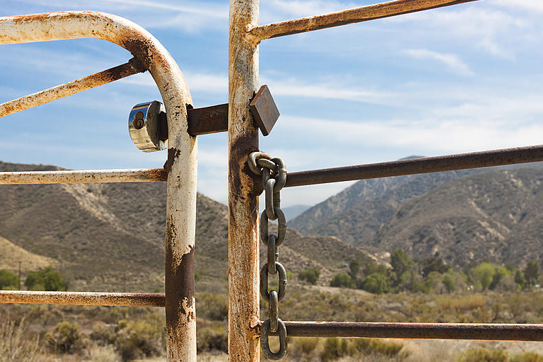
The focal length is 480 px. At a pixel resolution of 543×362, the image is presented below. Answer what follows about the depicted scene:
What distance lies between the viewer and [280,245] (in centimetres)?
110

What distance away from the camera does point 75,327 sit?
11.3m

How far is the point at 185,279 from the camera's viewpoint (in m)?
1.10

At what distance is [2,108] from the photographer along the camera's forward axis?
1.26 meters

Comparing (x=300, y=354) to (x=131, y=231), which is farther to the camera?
(x=131, y=231)

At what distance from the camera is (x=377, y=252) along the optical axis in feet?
173

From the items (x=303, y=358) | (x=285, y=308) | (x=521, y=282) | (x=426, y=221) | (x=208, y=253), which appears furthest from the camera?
(x=426, y=221)

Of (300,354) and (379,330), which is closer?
(379,330)

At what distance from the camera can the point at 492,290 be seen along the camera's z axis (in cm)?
3213

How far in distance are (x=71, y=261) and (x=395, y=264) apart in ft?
86.0

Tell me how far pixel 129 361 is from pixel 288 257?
31.2 metres

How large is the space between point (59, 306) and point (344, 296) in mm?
14505

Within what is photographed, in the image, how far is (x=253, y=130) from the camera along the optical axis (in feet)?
3.65

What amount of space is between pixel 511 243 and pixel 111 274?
1466 inches

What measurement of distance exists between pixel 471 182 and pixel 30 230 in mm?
49683

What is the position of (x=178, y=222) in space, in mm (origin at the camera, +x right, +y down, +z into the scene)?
(-219, 98, 1119)

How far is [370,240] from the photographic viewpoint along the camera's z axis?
226 feet

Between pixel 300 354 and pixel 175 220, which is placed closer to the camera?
pixel 175 220

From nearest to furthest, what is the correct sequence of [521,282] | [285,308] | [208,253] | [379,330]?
[379,330]
[285,308]
[521,282]
[208,253]

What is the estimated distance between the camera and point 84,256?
3913 cm

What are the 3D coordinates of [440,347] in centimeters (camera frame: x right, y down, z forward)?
(351, 346, 1004)

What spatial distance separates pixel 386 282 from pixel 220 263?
508 inches

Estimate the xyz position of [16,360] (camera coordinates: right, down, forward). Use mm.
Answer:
(-2885, 2029, 5292)
